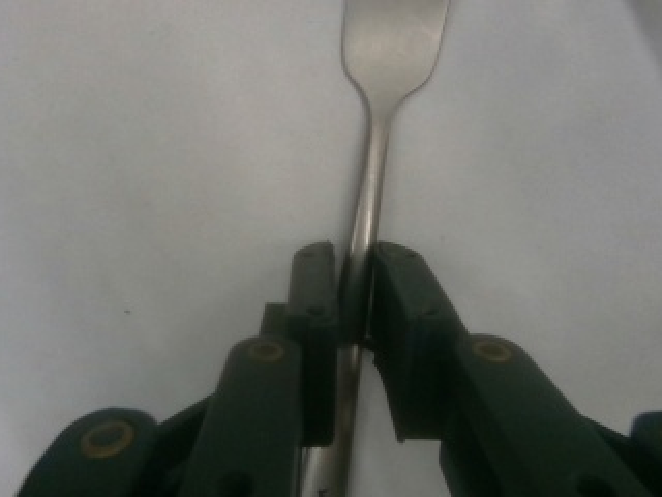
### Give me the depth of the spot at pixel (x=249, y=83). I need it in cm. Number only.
10.8

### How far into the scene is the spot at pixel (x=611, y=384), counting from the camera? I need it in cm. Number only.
11.4

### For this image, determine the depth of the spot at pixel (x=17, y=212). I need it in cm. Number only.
10.7

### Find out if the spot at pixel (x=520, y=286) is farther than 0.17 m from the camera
nope

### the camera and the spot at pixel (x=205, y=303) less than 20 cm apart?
yep

